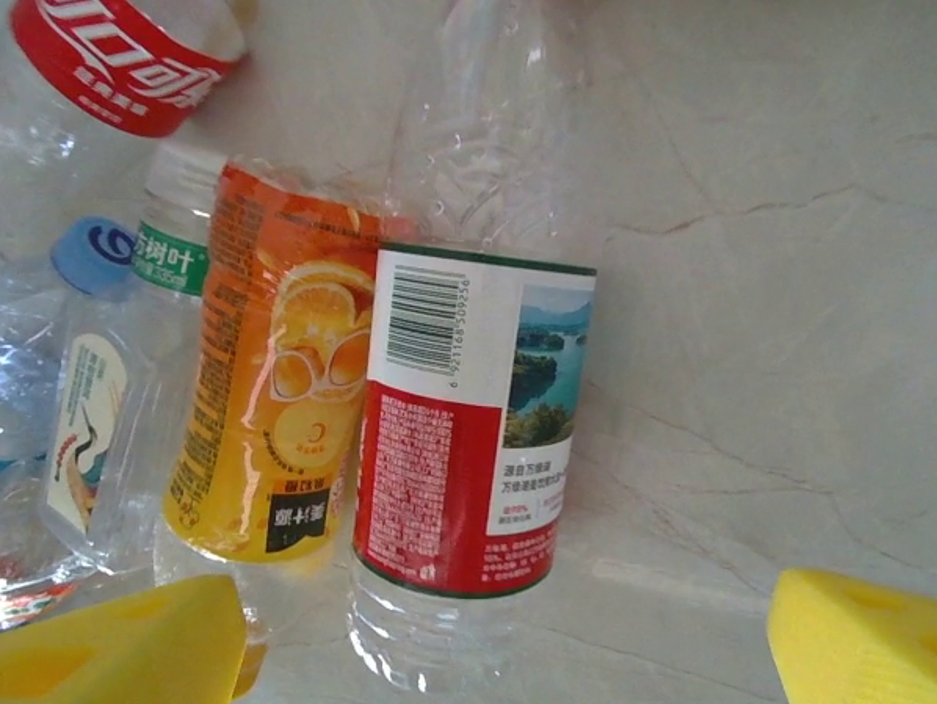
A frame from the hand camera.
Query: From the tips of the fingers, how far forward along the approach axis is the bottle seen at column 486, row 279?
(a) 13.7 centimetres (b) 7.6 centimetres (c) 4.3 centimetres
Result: b
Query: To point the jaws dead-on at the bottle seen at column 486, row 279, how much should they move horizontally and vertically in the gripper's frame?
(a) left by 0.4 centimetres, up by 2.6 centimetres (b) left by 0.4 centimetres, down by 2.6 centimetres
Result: a
